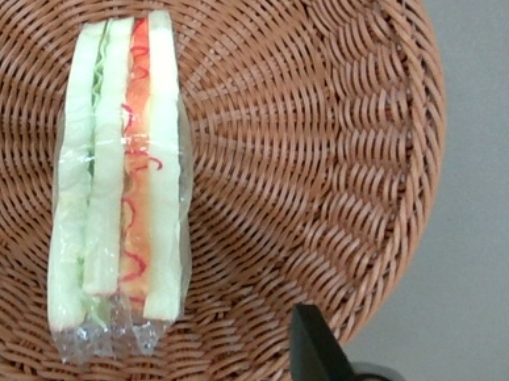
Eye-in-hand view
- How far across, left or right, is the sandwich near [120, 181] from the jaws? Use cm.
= 1.2 to the left
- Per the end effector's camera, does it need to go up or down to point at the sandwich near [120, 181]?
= up
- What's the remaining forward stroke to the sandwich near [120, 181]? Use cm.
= 4.3
